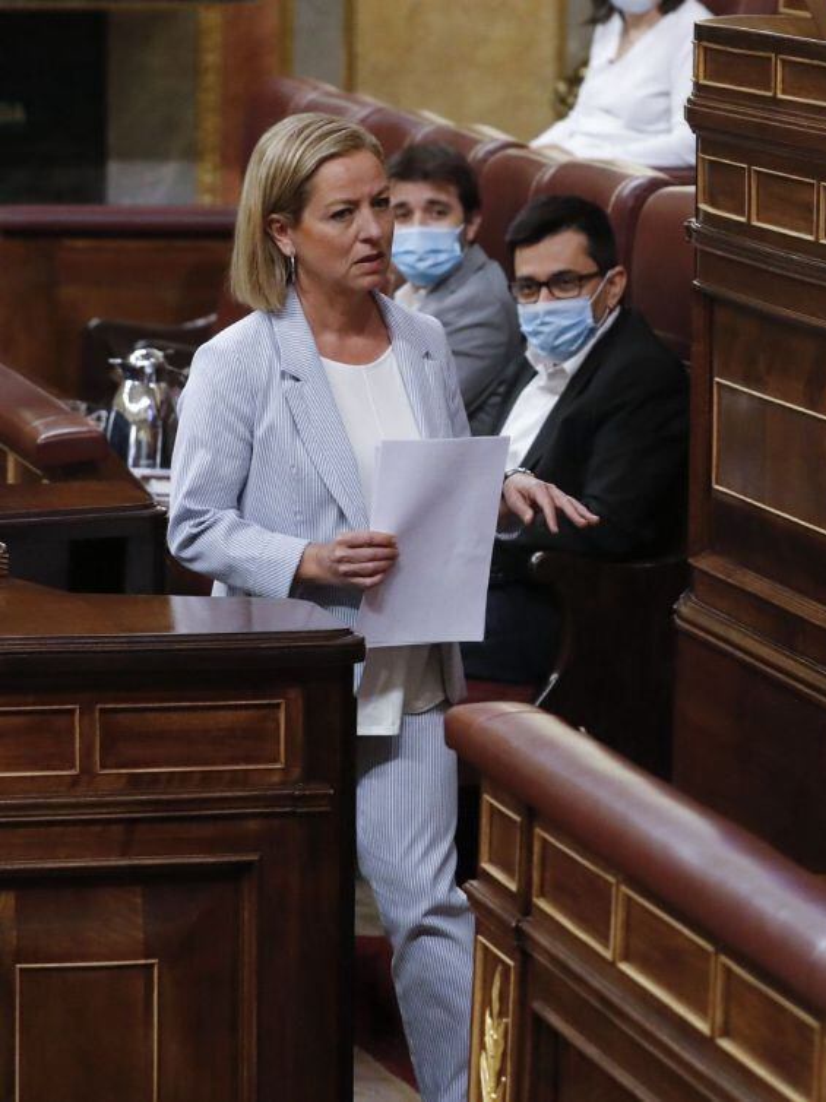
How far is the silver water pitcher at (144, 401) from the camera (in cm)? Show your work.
Endpoints: (149, 345), (138, 473)
Real size ≈ 28.1 cm
Size in pixels = √((149 − 138)² + (473 − 345)²) = 128 px
Focal length ≈ 5180 px
Depth = focal length × real size / size in pixels = 5180 × 28.1 / 128 = 1137.2 cm
